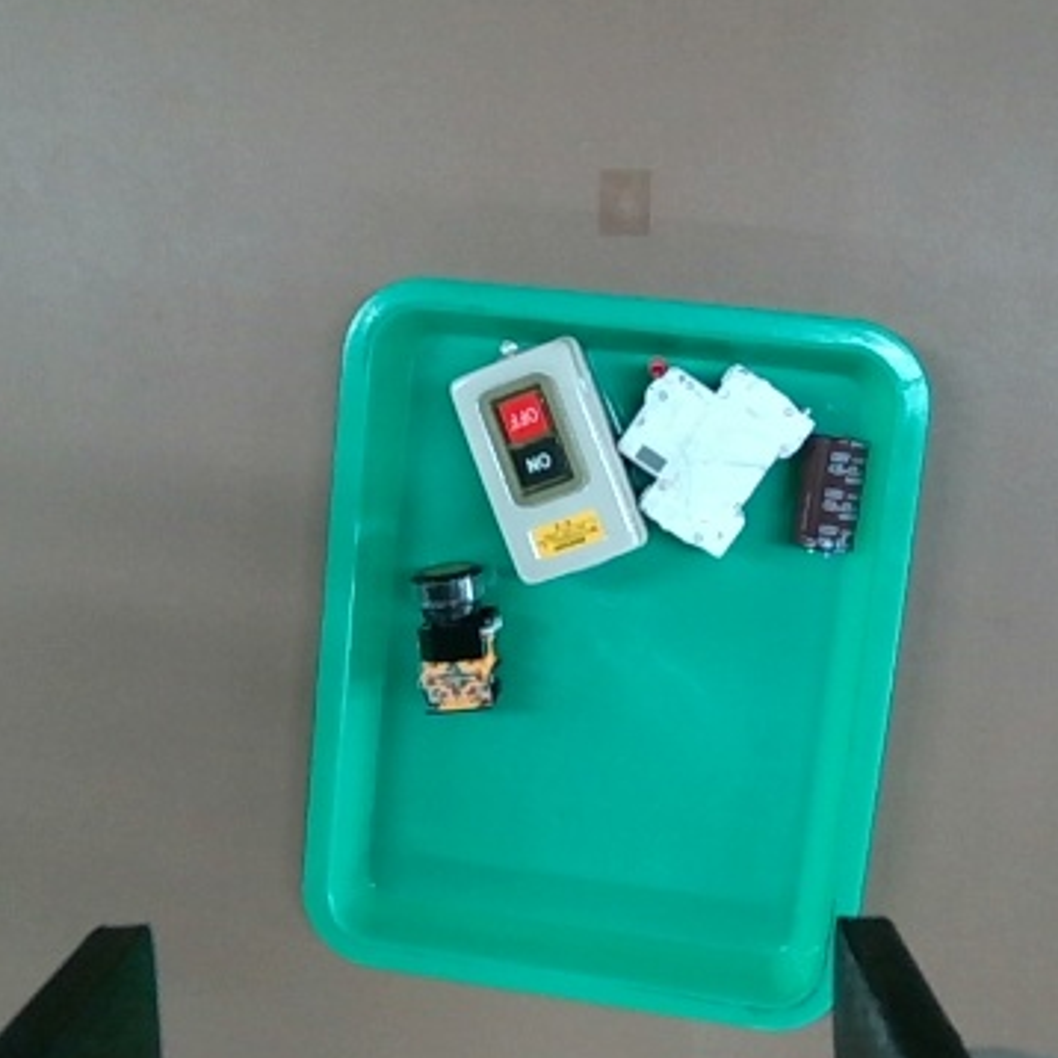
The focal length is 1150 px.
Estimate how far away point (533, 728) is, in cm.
55.9
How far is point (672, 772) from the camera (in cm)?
55.3
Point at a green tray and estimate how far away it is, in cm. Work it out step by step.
Pixel: (639, 834)
Edge pixels: (571, 995), (645, 298)
Size in the image = √((645 - 571)² + (995 - 298)²) = 701 px
Real size ≈ 32.9 cm
Distance from the camera = focal length · real size / size in the image = 1150 · 32.9 / 701 = 54.0 cm
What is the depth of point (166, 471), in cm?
56.9
